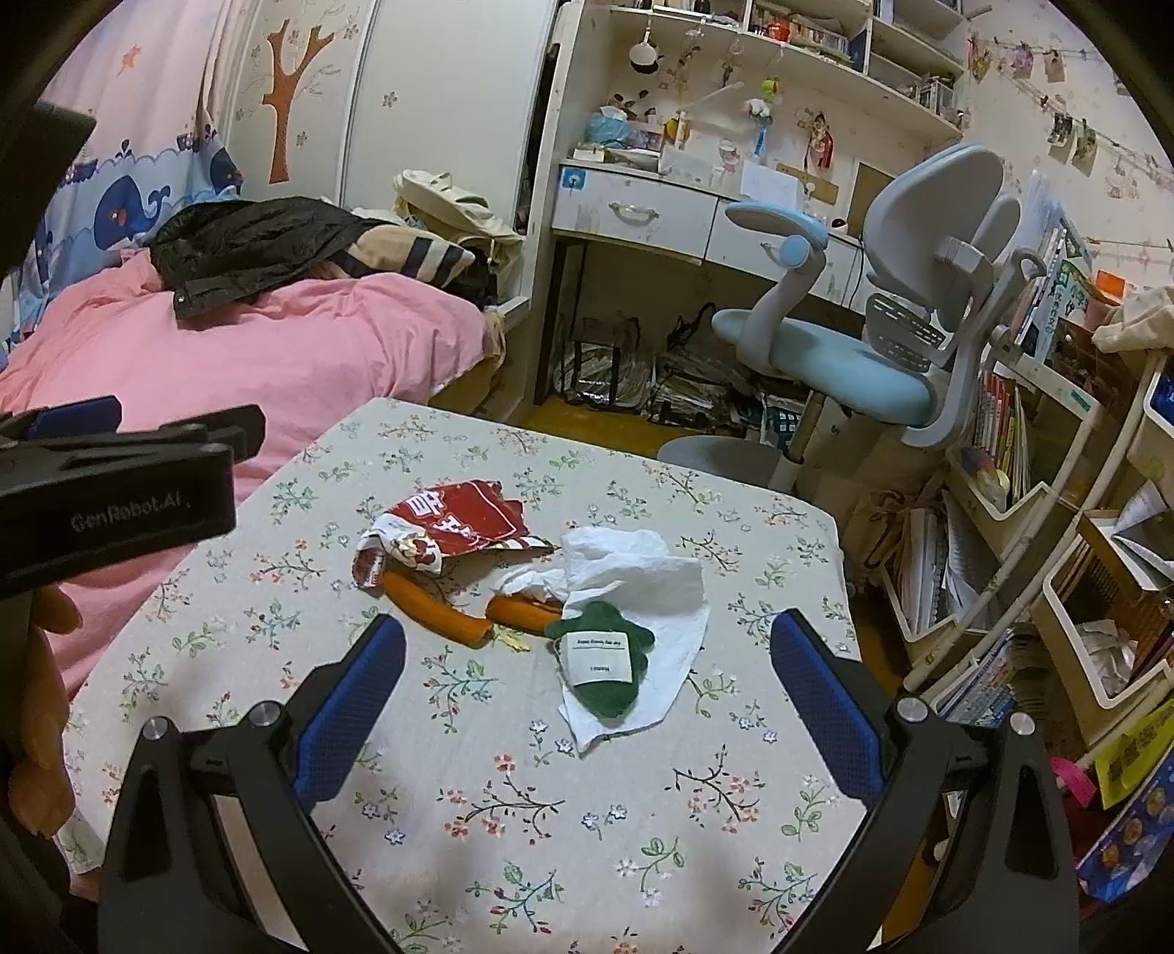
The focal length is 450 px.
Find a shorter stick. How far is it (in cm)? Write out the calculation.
Location: (522, 611)
Edge pixels: (488, 603), (551, 623)
Size in the image = √((551 - 488)² + (623 - 603)²) = 66 px
Physical size ≈ 4.1 cm
Depth = focal length · physical size / size in the image = 450 · 4.1 / 66 = 28.0 cm
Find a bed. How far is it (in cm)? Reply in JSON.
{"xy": [294, 346], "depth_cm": 46.0}
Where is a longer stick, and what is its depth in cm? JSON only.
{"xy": [434, 607], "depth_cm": 25.9}
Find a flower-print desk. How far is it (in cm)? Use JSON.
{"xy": [514, 808], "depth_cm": 18.2}
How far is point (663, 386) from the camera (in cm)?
149.9
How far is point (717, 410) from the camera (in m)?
1.519
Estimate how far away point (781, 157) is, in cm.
119.9
